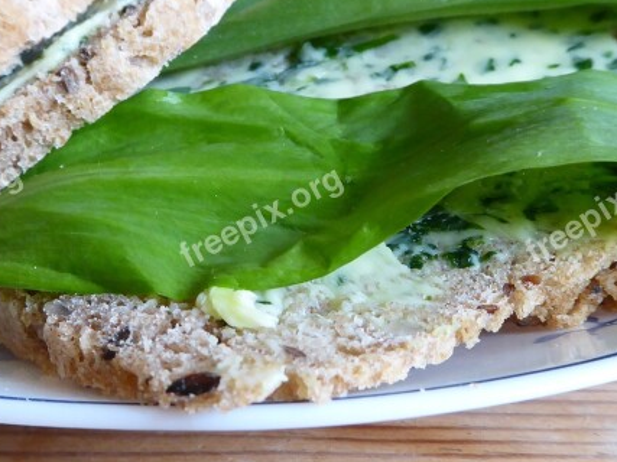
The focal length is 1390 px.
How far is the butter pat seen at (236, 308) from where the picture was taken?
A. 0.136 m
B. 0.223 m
B

